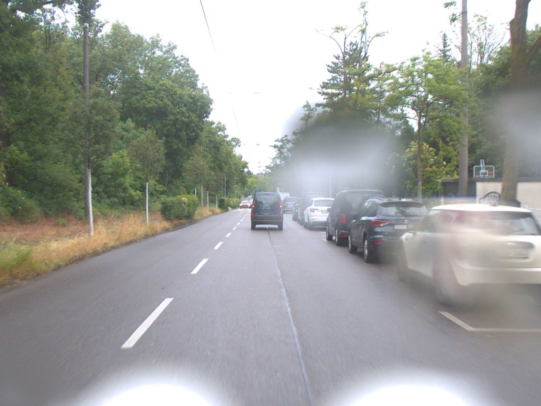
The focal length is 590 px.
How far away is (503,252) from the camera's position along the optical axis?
8274mm

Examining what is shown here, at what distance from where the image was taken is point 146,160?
27941mm

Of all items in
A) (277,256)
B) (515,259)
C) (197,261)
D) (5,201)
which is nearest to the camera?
(515,259)

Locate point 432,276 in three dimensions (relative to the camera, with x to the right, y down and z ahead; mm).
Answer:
(2580, 1110, 9402)

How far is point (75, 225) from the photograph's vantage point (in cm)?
3171

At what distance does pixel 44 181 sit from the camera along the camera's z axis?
32.2m

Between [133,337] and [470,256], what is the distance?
15.5 ft

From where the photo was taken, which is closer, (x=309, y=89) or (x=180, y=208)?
(x=180, y=208)

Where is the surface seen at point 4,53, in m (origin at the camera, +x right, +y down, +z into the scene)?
(-11.40, -6.11, 25.30)

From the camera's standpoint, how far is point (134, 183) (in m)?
48.1

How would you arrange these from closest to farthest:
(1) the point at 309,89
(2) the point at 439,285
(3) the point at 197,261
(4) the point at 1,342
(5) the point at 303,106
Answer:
(4) the point at 1,342 → (2) the point at 439,285 → (3) the point at 197,261 → (1) the point at 309,89 → (5) the point at 303,106

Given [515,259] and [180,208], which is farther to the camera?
[180,208]

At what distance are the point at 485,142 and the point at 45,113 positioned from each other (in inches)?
1031

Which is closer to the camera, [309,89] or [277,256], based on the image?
[277,256]

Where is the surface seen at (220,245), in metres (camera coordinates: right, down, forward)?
(-1.64, 1.34, 19.55)

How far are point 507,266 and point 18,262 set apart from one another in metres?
9.12

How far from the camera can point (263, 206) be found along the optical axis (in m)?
28.8

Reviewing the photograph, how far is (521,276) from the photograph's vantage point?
8.23m

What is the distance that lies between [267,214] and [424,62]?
39.8 ft

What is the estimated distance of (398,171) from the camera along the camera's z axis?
3455 cm

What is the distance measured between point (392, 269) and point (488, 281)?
473cm

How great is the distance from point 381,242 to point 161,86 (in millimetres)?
53563

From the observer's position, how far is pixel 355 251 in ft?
55.1
